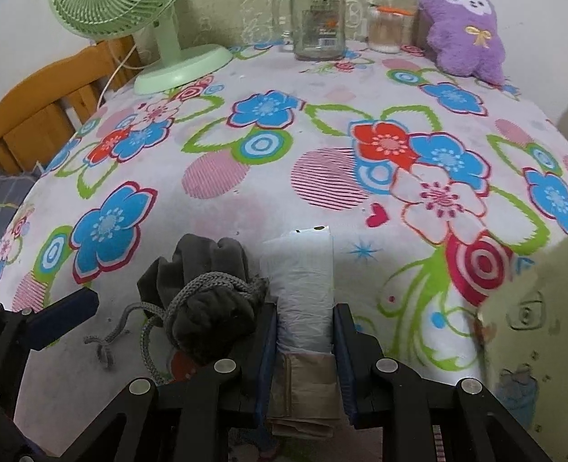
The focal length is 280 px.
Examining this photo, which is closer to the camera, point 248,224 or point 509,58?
point 248,224

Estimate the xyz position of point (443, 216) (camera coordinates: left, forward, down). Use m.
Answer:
(-0.099, 0.155, -0.010)

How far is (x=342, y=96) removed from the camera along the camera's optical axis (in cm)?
26.0

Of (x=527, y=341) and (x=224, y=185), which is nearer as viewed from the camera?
(x=527, y=341)

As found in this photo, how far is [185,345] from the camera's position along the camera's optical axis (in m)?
0.108

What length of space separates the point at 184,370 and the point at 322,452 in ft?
0.244

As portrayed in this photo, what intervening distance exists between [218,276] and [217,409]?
0.063 m

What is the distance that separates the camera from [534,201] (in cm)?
15.4

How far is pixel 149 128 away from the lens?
0.889 ft

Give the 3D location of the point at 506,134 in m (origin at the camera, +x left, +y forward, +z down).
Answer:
(-0.225, 0.208, -0.103)

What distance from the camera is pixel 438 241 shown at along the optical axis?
145 millimetres

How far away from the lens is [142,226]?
0.179 metres

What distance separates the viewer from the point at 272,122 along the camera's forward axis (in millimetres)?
237

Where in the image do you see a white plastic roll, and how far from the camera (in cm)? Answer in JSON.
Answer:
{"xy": [303, 285], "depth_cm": 11.6}

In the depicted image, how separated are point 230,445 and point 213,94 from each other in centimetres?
33.3

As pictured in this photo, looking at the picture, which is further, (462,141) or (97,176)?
(97,176)

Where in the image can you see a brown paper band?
[306,390]

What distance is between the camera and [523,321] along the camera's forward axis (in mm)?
69

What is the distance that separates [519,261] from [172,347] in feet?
0.678
